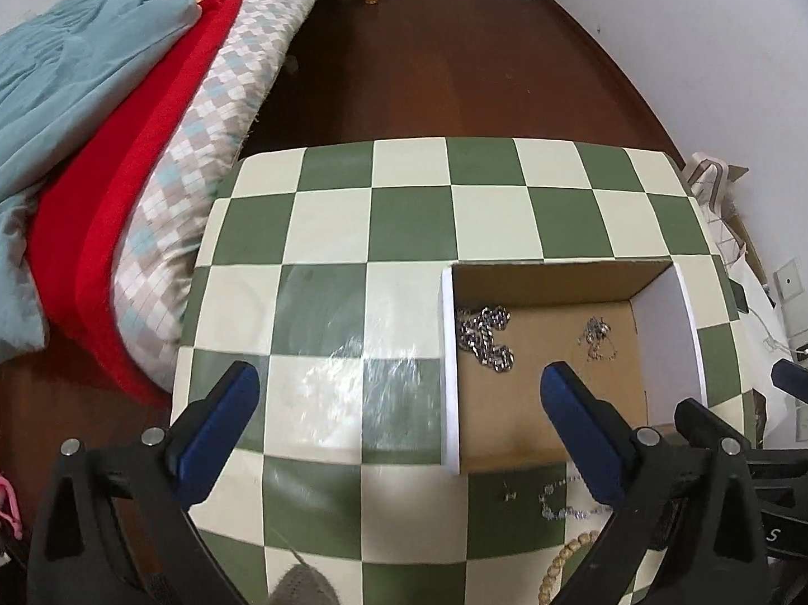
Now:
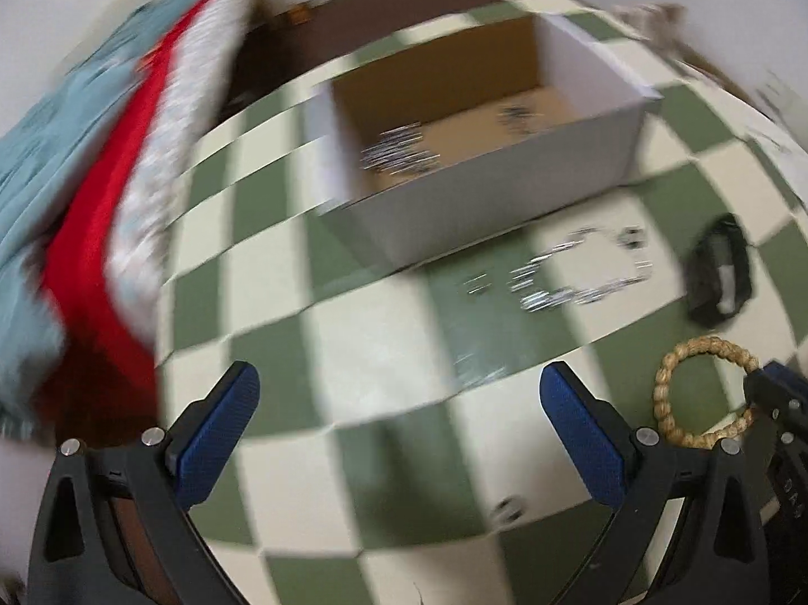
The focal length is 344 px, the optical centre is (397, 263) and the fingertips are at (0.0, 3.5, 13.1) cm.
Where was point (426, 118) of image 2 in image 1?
[517, 302]
